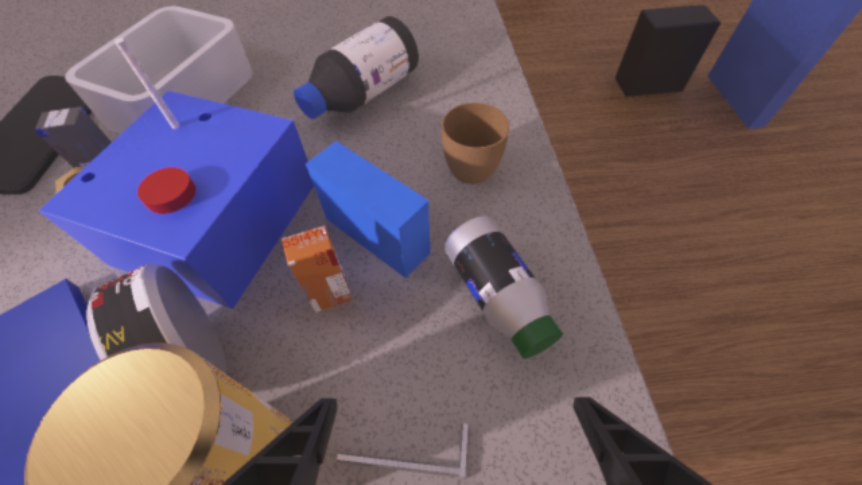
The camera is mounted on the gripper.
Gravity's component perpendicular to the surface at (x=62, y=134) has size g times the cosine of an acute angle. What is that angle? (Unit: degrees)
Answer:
90
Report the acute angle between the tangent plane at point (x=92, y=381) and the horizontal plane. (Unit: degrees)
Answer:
0
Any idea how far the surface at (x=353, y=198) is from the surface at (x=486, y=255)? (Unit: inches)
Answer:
3.8
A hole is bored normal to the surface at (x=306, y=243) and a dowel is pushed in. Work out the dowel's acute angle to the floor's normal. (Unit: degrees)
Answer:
0
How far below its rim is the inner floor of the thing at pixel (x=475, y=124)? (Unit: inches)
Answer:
1.8
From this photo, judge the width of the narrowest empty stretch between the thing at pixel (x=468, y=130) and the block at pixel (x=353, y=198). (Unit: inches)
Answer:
2.5
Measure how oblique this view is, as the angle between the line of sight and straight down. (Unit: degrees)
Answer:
34
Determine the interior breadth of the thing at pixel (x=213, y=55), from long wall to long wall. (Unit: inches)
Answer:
3.3
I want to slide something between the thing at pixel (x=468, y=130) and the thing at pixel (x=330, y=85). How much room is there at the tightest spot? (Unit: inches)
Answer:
3.8
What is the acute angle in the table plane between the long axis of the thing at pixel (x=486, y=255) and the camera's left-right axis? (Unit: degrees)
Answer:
64
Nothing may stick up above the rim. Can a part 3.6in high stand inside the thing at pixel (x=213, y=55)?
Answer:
No.
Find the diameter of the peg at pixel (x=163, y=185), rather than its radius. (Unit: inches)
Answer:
1.2
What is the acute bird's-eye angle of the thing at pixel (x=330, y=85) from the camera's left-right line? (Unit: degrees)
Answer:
48
